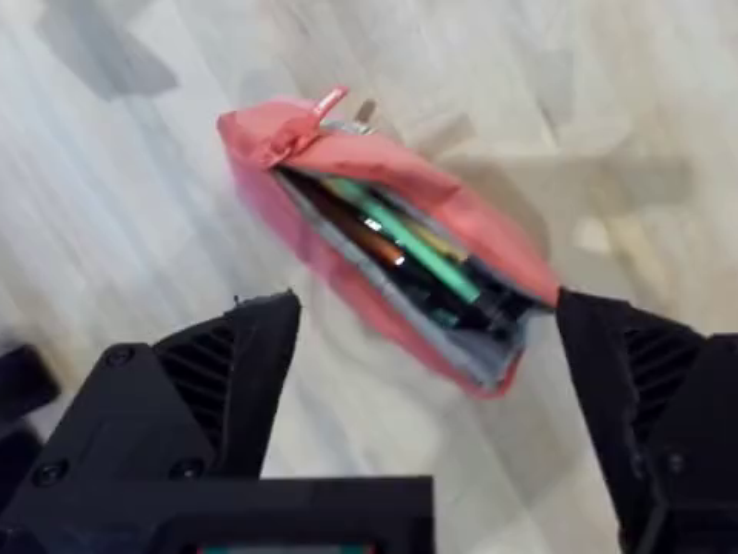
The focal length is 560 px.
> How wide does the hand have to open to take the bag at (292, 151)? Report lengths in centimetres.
9.2 centimetres.
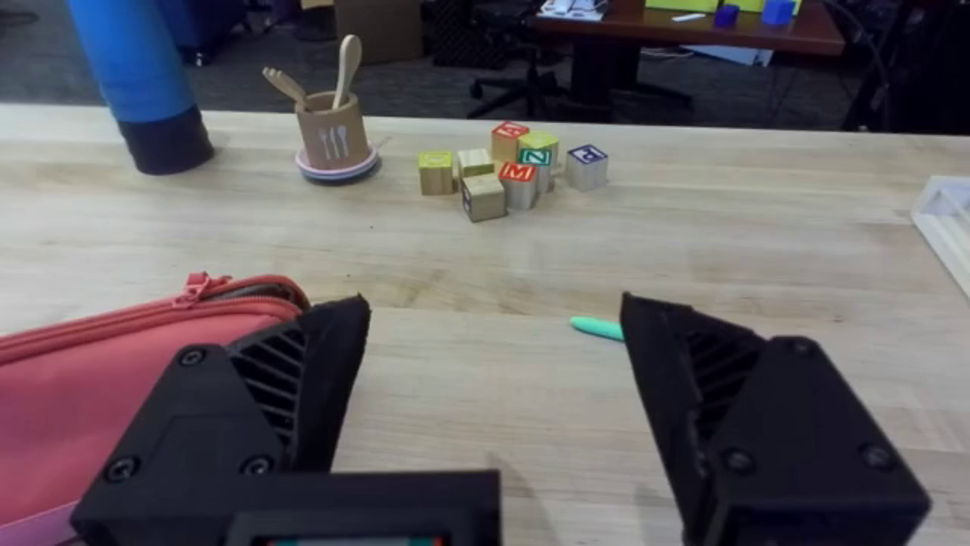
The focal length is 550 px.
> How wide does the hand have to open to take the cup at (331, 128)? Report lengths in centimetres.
5.6 centimetres.
